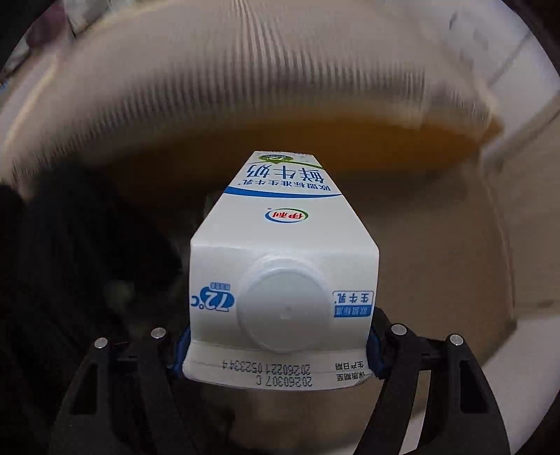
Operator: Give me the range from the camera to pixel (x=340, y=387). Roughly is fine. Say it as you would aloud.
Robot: Six centimetres
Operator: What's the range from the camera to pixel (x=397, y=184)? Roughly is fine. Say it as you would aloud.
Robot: Sixty-seven centimetres
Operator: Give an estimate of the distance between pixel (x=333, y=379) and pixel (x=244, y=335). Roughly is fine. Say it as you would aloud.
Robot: Four centimetres
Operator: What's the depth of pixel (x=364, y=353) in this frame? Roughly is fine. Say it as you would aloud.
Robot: Seven centimetres
